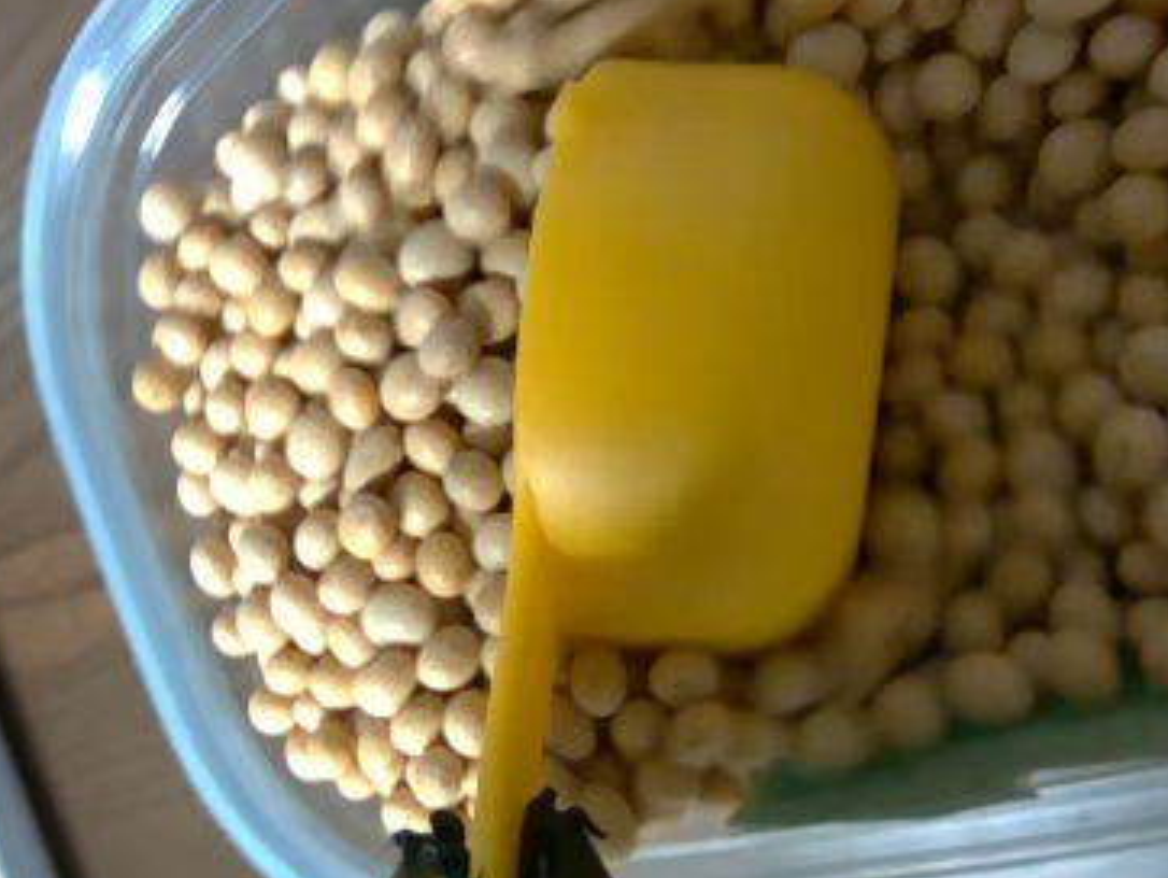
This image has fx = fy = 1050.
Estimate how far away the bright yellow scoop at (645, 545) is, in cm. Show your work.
Physical size ≈ 3.1 cm
Edges: (514, 531), (848, 569)
Size in pixels = √((848 - 514)² + (569 - 531)²) = 336 px
Depth = focal length · physical size / size in pixels = 1050 · 3.1 / 336 = 9.7 cm
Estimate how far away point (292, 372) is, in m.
0.129
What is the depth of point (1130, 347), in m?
0.095
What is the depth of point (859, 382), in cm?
9.4
